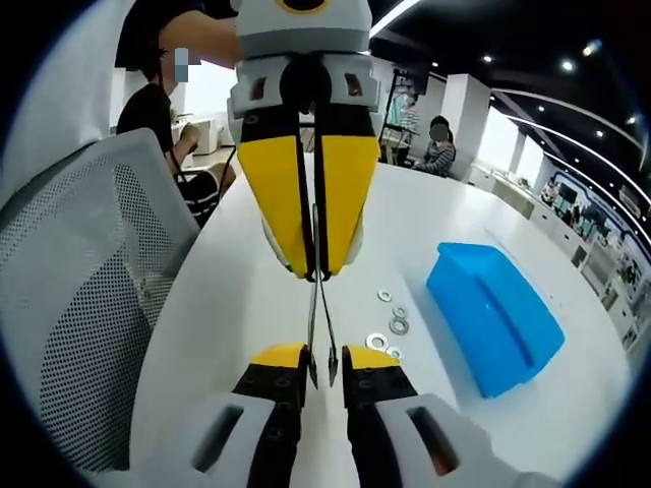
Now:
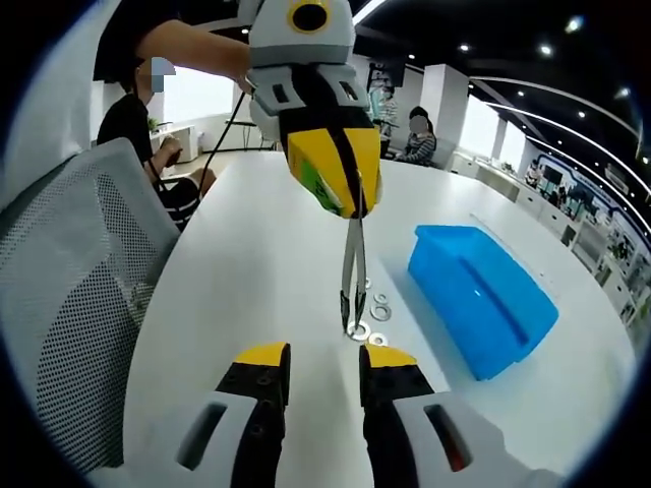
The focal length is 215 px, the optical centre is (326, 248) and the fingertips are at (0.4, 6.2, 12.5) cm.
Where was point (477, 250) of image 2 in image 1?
[492, 269]
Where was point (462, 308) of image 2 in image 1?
[475, 327]
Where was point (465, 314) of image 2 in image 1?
[477, 333]
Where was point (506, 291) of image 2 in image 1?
[516, 312]
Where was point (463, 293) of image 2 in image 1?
[476, 311]
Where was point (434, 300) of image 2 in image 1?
[450, 317]
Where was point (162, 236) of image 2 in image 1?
[180, 229]
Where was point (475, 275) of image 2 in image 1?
[489, 294]
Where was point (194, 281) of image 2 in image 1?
[214, 281]
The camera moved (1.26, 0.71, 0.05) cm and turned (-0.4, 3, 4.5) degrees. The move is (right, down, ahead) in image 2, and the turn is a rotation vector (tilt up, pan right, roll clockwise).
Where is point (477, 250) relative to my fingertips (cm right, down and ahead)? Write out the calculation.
Same point in image 1: (492, 269)
Lens distortion: too large to triangulate
Depth by eye ≈ 23.8 cm
Right of the camera ≈ 20.4 cm
Down from the camera ≈ 0.3 cm
Offset = (right, down, depth) - fingertips = (20.4, 0.3, 23.8) - (0.4, 6.2, 12.5) = (20.0, -5.9, 11.3) cm
Between the fingers? no
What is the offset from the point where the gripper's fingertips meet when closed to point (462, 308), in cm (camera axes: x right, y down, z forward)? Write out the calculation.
Same point in image 1: (475, 327)
Lens distortion: too large to triangulate
Depth by eye ≈ 15.2 cm
Right of the camera ≈ 11.6 cm
Down from the camera ≈ 5.1 cm
Offset = (right, down, depth) - fingertips = (11.6, 5.1, 15.2) - (0.4, 6.2, 12.5) = (11.2, -1.1, 2.7) cm
Between the fingers? no
